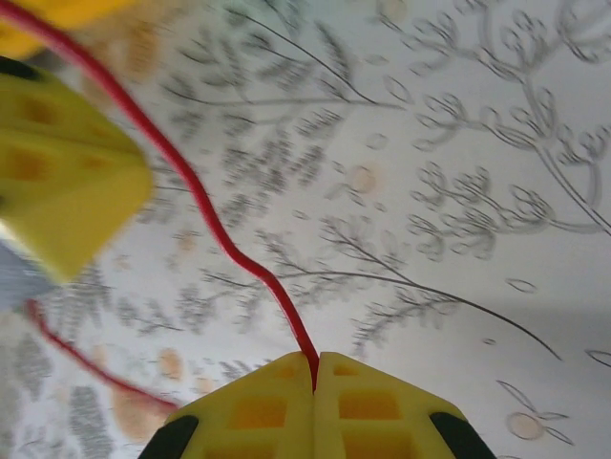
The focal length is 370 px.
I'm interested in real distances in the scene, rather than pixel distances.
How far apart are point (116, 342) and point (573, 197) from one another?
239 mm

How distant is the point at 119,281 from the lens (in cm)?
21.7

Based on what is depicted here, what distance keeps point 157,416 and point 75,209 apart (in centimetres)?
16.6

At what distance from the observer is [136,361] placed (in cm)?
21.5

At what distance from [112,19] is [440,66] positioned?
0.180 metres

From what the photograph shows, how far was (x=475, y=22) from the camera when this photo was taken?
4.12 inches

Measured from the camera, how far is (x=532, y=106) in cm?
9.9

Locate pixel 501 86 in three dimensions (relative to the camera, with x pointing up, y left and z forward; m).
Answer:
(0.040, -0.054, 0.103)

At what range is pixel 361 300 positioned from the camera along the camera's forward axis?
133mm

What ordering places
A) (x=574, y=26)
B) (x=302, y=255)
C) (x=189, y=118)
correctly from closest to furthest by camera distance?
1. (x=574, y=26)
2. (x=302, y=255)
3. (x=189, y=118)

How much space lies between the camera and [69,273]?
0.098 m

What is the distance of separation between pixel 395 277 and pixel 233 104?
97 mm

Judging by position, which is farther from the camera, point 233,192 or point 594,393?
point 233,192

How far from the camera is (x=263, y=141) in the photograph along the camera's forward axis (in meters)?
0.150

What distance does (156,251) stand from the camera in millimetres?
195

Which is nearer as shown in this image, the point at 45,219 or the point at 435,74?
the point at 45,219

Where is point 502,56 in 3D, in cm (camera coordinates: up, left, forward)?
(4.8, -5.4, 10.2)

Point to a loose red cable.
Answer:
[205, 205]
